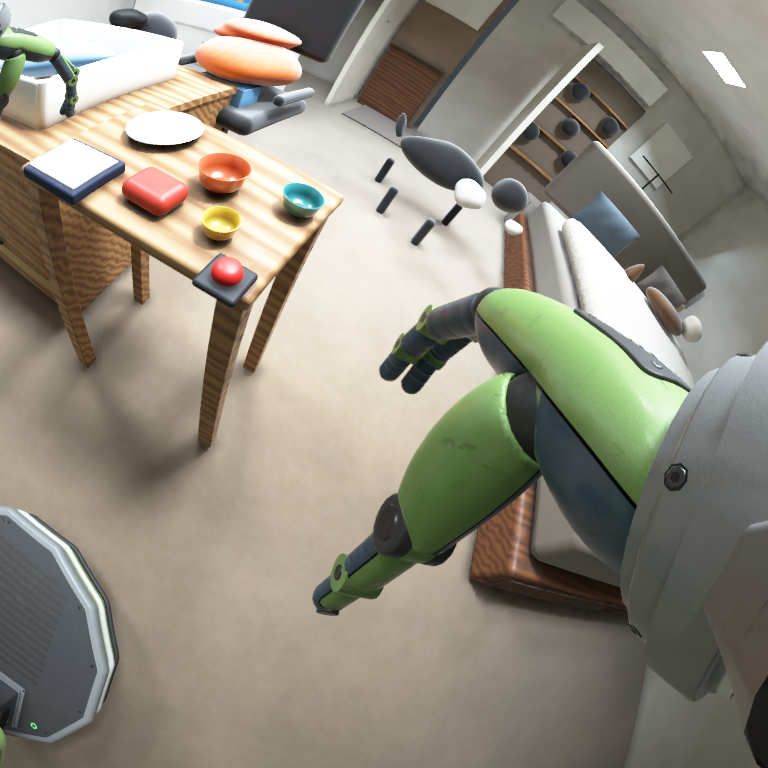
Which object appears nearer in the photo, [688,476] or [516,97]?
[688,476]

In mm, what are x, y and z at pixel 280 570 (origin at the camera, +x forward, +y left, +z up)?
(1009, 330, -595)

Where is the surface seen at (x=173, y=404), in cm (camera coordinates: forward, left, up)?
(106.8, 70.9, -6.9)

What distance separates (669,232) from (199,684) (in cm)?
437.5

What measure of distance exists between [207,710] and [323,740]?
0.40m

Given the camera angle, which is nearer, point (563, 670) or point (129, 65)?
point (129, 65)

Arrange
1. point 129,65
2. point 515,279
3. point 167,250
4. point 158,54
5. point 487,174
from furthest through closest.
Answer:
point 487,174 → point 515,279 → point 158,54 → point 129,65 → point 167,250

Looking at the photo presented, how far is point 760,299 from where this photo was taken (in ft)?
6.59

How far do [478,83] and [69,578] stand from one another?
472.4cm

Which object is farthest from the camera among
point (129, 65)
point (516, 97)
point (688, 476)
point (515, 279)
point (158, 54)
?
point (516, 97)

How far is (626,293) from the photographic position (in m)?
2.00

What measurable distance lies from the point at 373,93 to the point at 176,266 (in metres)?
3.99

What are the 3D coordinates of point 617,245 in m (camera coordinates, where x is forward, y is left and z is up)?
(2.518, -2.038, 1.209)

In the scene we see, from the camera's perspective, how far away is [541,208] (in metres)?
2.67

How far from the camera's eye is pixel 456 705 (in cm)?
100.8

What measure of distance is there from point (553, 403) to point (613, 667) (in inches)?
106.03

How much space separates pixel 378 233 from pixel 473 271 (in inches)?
30.17

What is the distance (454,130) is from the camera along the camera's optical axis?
338.1 cm

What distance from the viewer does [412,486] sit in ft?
0.31

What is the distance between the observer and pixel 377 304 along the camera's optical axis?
1.76 meters

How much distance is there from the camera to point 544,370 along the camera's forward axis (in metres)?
0.07

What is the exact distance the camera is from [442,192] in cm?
285.4

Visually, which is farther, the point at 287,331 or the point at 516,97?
the point at 516,97
